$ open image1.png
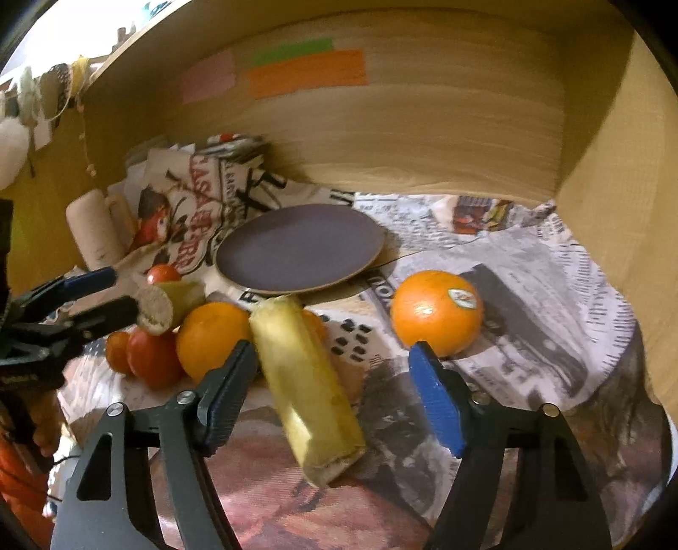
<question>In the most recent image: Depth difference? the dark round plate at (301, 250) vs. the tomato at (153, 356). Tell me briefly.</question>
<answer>My estimate is 15.4 centimetres.</answer>
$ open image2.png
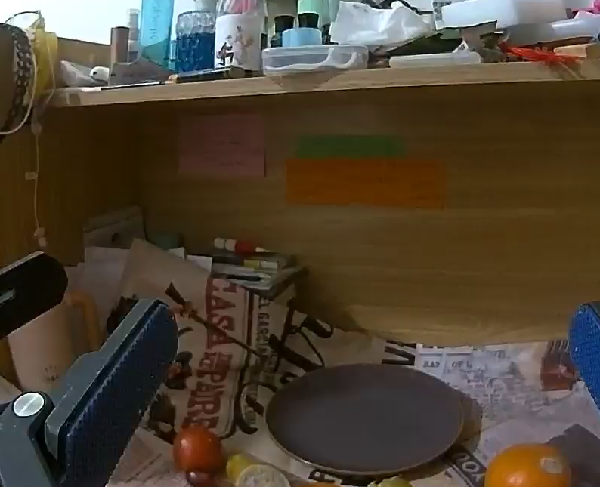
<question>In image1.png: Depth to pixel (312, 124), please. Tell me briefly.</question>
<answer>37.4 centimetres, roughly.</answer>
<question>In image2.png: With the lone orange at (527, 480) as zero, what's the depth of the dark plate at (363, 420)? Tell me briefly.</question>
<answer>It's 17.0 centimetres deeper.</answer>
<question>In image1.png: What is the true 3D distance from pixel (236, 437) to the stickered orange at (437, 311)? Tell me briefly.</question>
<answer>Best guess: 14.8 centimetres.</answer>
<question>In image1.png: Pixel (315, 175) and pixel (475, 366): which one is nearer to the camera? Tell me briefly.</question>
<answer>Pixel (475, 366), it seems.</answer>
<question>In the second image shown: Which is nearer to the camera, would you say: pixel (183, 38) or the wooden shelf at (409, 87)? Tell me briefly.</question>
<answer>Pretty sure it's the wooden shelf at (409, 87).</answer>
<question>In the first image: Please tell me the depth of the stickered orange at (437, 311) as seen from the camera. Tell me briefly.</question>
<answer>The camera is 15.2 centimetres from the stickered orange at (437, 311).</answer>
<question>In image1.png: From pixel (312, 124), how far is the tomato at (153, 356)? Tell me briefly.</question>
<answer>I'd say 39.4 centimetres.</answer>
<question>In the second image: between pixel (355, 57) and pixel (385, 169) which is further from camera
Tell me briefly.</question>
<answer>Pixel (385, 169).</answer>
